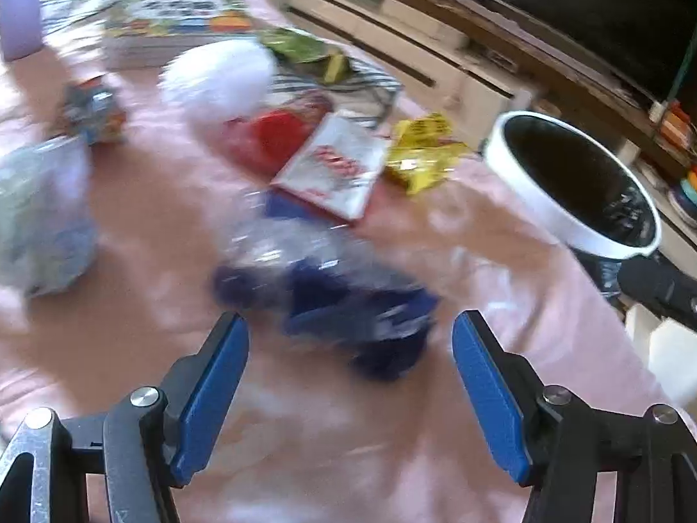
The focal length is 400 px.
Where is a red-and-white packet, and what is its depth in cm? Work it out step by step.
Position in the image: (332, 169)
Edges: (301, 146), (374, 184)
Span in pixels = √((374 − 301)² + (184 − 146)²) = 82 px
Real span ≈ 5.2 cm
Depth = focal length × real span ÷ span in pixels = 400 × 5.2 ÷ 82 = 25.4 cm
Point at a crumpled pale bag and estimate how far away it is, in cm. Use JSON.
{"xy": [31, 214], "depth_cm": 13.9}
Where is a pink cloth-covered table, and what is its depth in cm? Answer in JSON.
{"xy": [345, 451], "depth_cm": 16.2}
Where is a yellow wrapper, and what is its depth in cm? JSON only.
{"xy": [422, 153], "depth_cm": 27.6}
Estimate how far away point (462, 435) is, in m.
0.18
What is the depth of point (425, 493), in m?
0.15
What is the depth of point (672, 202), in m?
0.86
